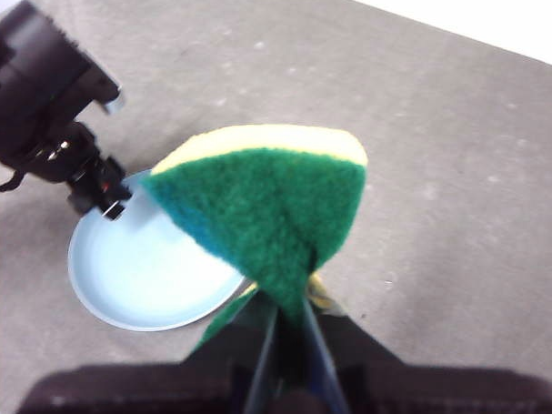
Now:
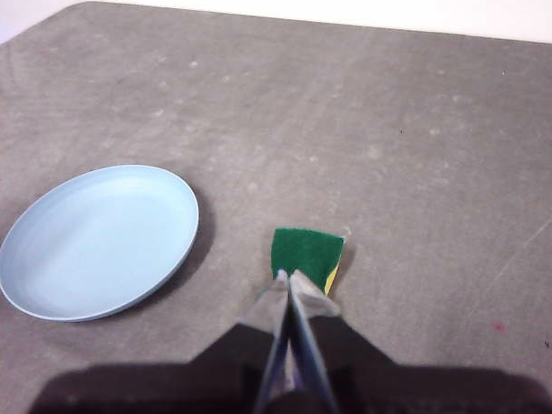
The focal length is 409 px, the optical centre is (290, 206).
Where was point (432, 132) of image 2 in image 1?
[491, 179]
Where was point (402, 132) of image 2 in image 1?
[461, 173]
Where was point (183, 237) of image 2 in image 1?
hidden
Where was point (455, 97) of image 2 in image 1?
[520, 141]
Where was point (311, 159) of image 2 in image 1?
[367, 188]
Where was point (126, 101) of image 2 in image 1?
[189, 80]
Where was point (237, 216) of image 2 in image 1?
hidden
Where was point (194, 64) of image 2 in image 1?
[259, 45]
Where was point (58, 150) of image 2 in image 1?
[121, 128]
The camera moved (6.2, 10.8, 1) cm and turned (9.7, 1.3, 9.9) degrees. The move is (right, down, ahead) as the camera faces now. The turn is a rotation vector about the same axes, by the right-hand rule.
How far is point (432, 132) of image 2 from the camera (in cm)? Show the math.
In image 1: (491, 179)
Lens distortion: small
Corrected for the turn = (491, 179) rotated by (-9.7, -1.3, -9.9) degrees = (477, 215)
Parallax in y = 215 − 132 = 83 px
Pixels from centre = 215 − 206 = 9 px
Depth = (focal length × move down − pixels from centre × move ahead) / parallax = (409 × 10.8 − 9 × 1) / 83 = (4417.2 − 9) / 83 = 4408.2 / 83 = 53.1 cm
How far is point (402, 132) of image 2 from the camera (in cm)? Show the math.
In image 1: (461, 173)
Lens distortion: small
Corrected for the turn = (461, 173) rotated by (-9.7, -1.3, -9.9) degrees = (447, 214)
Parallax in y = 214 − 132 = 82 px
Pixels from centre = 214 − 206 = 8 px
Depth = (focal length × move down − pixels from centre × move ahead) / parallax = (409 × 10.8 − 8 × 1) / 82 = (4417.2 − 8) / 82 = 4409.2 / 82 = 53.8 cm
